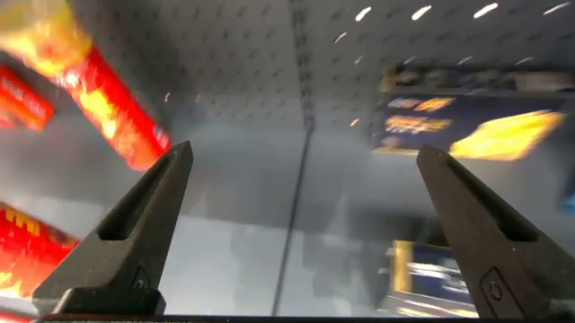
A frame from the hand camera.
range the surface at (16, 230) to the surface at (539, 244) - 14.4 inches
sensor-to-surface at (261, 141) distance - 17.8 inches
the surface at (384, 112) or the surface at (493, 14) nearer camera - the surface at (493, 14)
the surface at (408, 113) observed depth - 13.4 inches
